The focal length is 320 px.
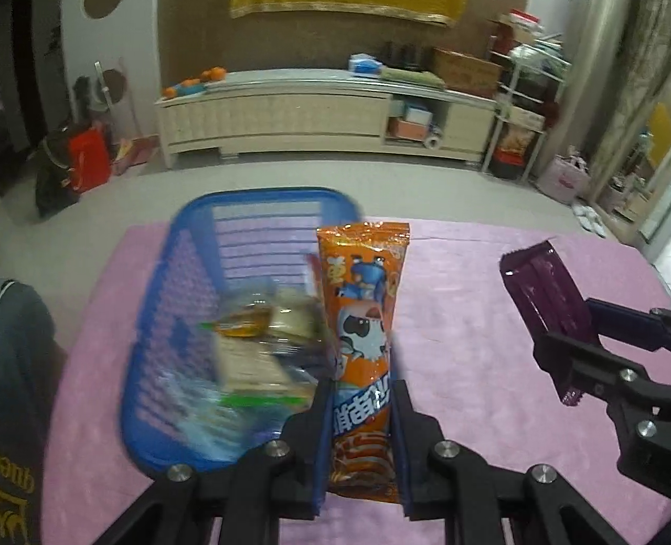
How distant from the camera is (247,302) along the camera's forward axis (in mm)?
325

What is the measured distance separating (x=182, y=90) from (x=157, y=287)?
1485 mm

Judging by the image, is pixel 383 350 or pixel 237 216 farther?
pixel 237 216

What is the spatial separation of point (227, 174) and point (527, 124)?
5.117 ft

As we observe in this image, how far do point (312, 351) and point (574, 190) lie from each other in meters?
1.955

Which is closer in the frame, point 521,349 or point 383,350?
point 383,350

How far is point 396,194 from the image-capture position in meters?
1.374

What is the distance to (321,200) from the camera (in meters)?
0.320

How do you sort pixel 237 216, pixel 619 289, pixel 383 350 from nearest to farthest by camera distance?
pixel 383 350
pixel 237 216
pixel 619 289

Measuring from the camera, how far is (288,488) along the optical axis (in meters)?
0.063

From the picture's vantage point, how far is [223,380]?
21.9 cm

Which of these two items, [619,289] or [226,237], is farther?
[619,289]

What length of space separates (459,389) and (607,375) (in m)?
0.239

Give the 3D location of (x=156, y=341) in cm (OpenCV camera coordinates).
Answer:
(-13.1, 4.7, 20.3)

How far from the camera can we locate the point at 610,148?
1.321m

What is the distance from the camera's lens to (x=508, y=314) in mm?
381

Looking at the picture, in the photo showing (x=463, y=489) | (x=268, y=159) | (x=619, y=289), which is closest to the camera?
(x=463, y=489)

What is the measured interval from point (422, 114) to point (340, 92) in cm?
43.3

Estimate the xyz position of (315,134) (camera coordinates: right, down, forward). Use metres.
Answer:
(-0.108, -0.682, 1.476)

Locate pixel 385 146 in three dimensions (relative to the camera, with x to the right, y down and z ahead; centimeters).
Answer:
(24.8, -65.5, 155.1)

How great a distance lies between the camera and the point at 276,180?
4.556ft

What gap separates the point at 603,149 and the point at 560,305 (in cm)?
213.4

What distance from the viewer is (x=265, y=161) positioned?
4.943 feet
